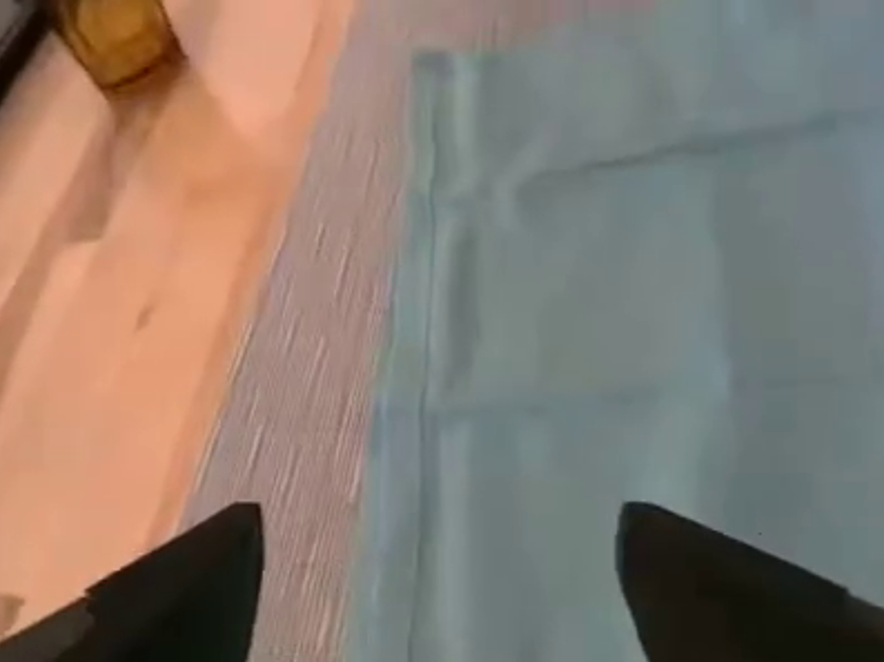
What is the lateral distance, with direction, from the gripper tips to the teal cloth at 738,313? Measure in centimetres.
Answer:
For the teal cloth at 738,313: 11.9 cm to the right.
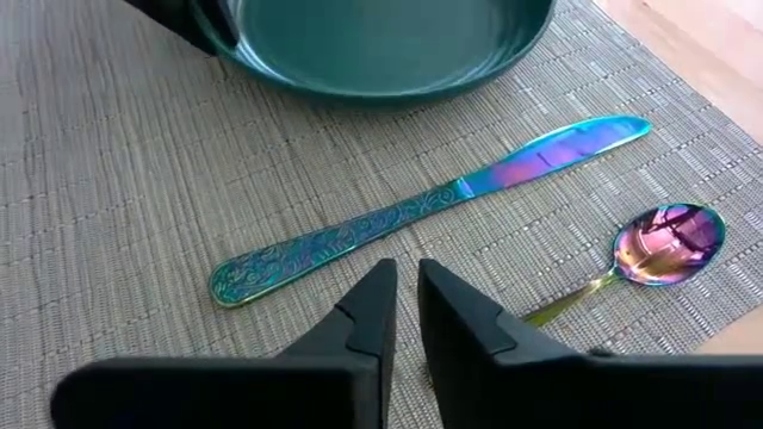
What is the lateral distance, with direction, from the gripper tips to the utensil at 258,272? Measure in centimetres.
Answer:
For the utensil at 258,272: 6.2 cm to the left.
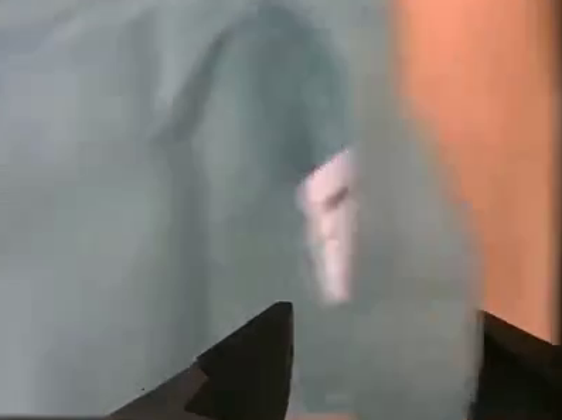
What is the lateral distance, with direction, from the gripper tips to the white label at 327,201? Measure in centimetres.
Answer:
For the white label at 327,201: 1.1 cm to the left.
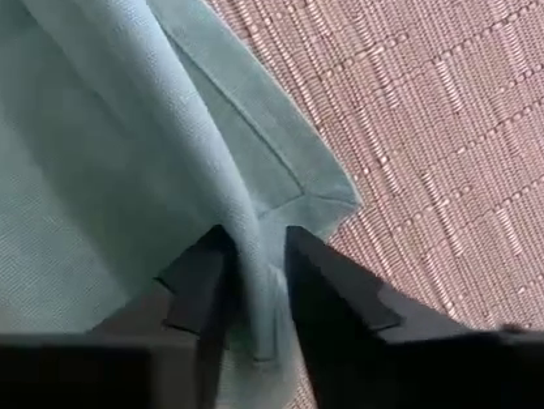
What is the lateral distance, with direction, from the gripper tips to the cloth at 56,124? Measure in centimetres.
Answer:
For the cloth at 56,124: 5.6 cm to the left.
